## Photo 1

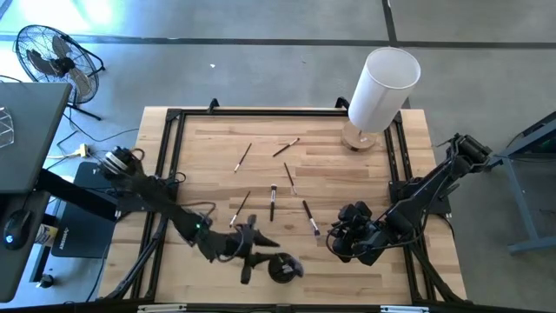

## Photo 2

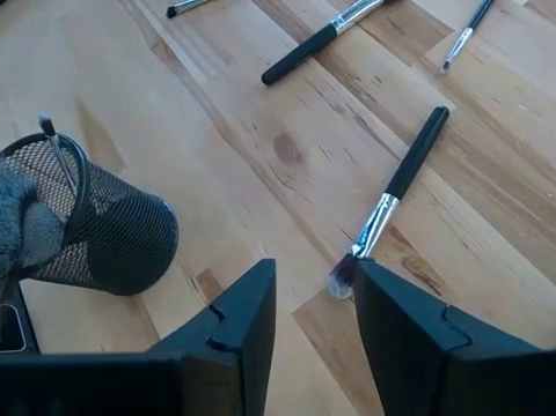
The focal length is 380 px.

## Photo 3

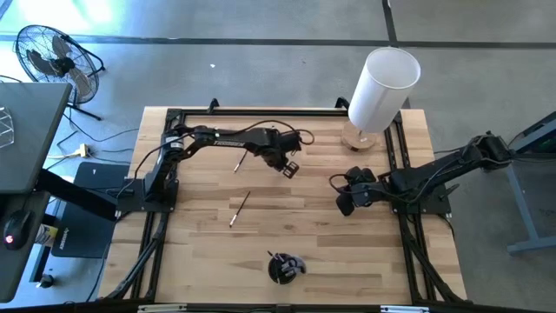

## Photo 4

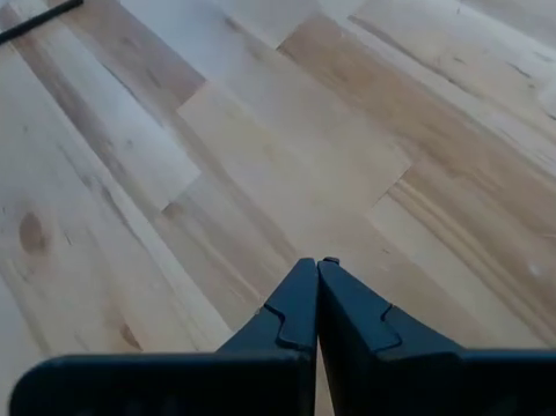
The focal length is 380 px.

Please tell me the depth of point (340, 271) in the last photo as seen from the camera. 96 mm
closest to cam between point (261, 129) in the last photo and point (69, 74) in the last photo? point (261, 129) in the last photo
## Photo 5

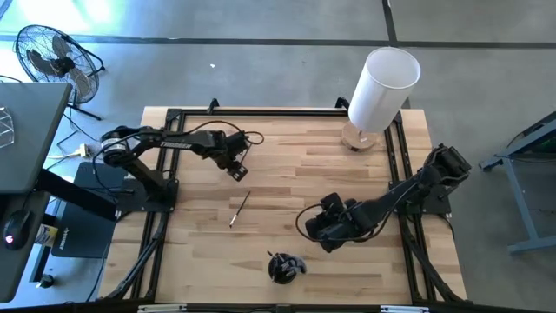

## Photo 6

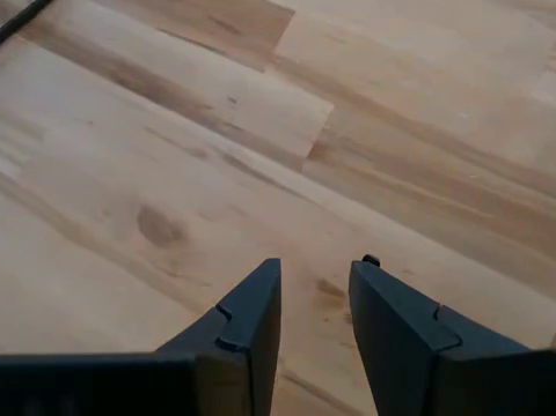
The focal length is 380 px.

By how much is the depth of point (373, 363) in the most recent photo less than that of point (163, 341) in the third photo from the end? 112 mm
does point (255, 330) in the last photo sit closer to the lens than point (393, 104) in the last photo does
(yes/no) yes
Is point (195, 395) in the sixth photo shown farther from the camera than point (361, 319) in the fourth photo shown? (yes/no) no
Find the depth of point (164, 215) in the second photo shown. 288 mm
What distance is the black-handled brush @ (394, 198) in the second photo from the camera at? 240 mm
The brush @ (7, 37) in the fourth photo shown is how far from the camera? 321 mm
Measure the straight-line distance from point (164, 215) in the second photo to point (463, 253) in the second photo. 209 mm
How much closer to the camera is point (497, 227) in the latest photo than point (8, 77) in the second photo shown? 255 mm
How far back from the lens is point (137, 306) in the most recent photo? 213 mm
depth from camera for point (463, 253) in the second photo 225 mm
